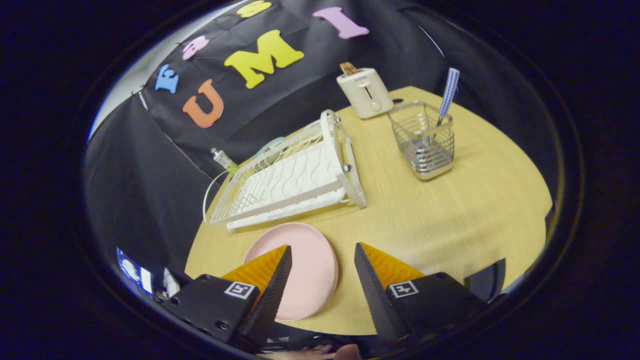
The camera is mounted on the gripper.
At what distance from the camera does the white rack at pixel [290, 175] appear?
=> about 43.3 cm
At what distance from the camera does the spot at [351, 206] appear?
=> about 25.6 cm
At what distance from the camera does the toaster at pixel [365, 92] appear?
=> about 36.4 cm
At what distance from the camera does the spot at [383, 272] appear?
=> about 8.6 cm
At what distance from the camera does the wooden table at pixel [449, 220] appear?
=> about 14.9 cm
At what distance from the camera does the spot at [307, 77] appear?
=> about 59.1 cm
